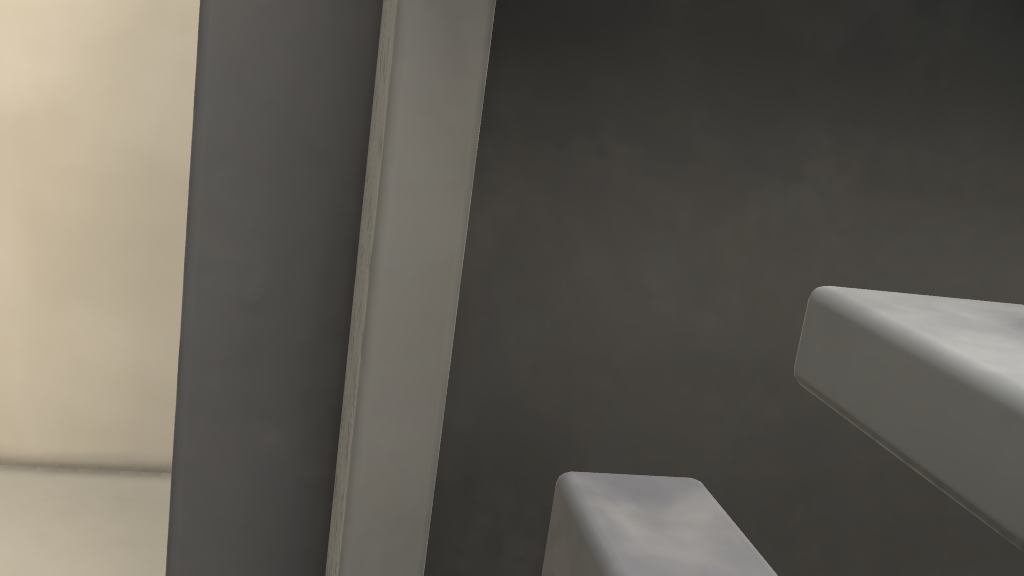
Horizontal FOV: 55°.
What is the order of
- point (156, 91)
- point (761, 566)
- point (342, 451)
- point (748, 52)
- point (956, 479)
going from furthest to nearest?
point (156, 91), point (748, 52), point (342, 451), point (956, 479), point (761, 566)

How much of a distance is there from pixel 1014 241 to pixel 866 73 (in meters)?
0.229

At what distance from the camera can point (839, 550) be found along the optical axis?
98.3 cm

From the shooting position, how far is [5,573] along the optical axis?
1472mm

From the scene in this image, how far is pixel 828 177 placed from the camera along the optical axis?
881mm

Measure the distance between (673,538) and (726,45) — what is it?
1.968ft

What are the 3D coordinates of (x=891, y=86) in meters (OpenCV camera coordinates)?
(0.337, -0.179, 0.870)

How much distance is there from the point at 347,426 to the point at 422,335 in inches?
5.27

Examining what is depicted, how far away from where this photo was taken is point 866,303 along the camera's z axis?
1.394 ft

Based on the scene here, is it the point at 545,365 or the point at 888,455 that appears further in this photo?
the point at 888,455

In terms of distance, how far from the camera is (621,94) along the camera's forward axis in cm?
83.0

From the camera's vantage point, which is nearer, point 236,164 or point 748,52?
point 236,164

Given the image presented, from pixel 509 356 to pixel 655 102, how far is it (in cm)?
25.4

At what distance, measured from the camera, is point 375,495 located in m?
0.665

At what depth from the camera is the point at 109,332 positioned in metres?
1.781

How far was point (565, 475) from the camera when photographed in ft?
1.203

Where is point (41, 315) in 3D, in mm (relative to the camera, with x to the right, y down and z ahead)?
(-841, 49, 1753)

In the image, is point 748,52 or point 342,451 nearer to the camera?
point 342,451

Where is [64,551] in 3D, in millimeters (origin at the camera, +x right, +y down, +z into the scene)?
(-708, 417, 1552)

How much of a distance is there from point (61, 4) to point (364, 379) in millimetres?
1300

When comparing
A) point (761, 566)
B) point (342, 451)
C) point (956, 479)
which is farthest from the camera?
point (342, 451)

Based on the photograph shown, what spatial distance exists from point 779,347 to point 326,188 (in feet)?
1.439

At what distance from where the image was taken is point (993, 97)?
89.0 centimetres
